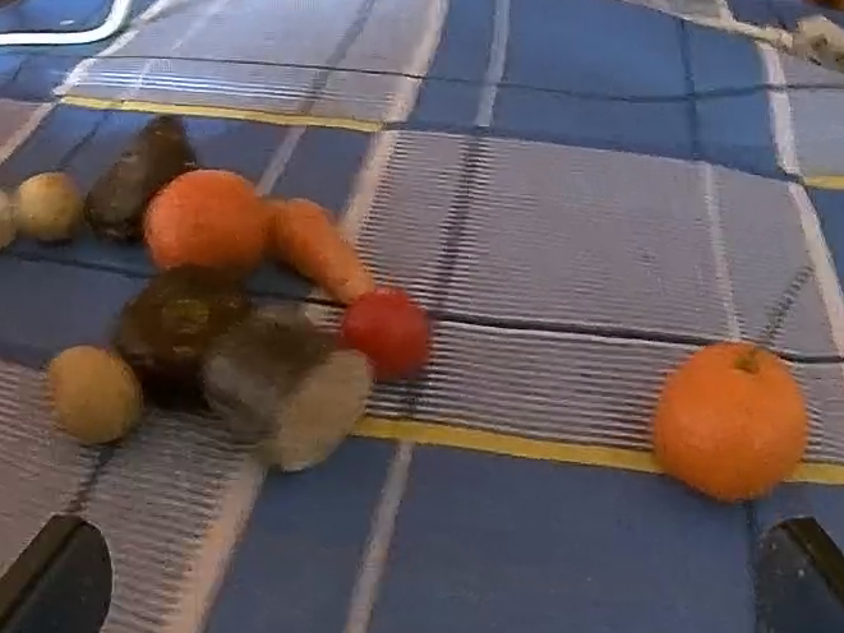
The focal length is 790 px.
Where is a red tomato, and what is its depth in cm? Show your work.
Pixel: (388, 329)
Opposite edges: (358, 298), (422, 369)
Apparent size = √((422 − 358)² + (369 − 298)²) = 96 px
True size ≈ 2.7 cm
Depth = focal length × true size ÷ apparent size = 790 × 2.7 ÷ 96 = 22.2 cm
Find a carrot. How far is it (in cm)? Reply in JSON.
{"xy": [322, 246], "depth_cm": 24.7}
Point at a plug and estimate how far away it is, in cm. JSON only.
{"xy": [826, 42], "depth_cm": 36.2}
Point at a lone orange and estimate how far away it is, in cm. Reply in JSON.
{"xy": [733, 420], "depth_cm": 17.6}
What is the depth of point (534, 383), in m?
0.223
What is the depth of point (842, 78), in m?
0.317
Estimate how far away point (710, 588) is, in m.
0.170
